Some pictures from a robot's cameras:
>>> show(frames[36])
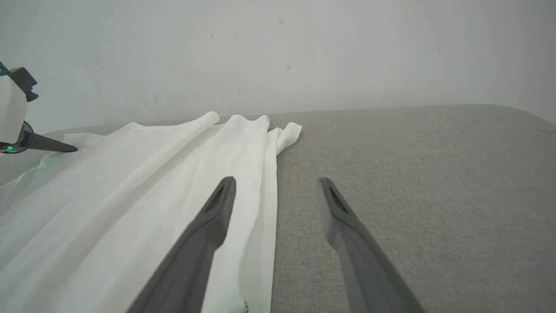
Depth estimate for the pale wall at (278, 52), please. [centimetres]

45.9 centimeters.

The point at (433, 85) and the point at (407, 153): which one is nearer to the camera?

The point at (407, 153).

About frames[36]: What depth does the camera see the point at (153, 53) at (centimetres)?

48.2 centimeters.

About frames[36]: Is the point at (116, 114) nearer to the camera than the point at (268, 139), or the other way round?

The point at (268, 139).

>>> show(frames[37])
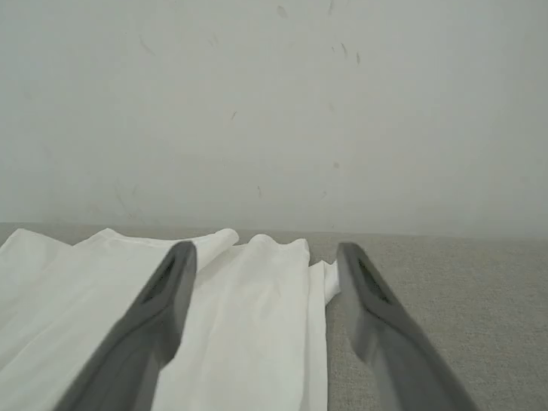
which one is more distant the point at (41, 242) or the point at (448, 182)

The point at (448, 182).

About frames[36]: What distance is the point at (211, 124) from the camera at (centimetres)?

35.0 centimeters.

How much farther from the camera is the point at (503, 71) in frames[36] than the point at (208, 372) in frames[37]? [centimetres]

15.6 centimeters.

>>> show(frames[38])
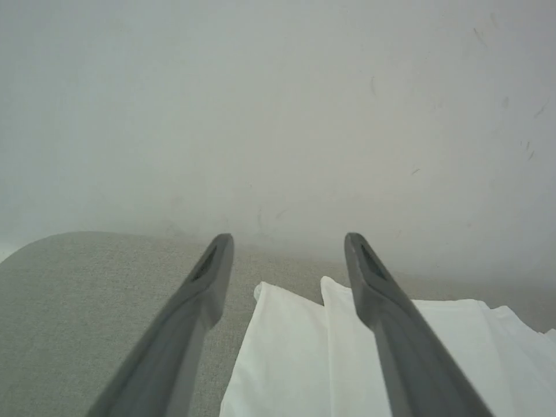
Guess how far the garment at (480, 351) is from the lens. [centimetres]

30.5 centimeters.

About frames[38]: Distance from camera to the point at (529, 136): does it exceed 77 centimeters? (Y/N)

N.

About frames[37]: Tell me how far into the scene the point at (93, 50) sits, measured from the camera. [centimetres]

54.1 centimeters.

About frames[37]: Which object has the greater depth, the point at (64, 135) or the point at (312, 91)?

The point at (64, 135).

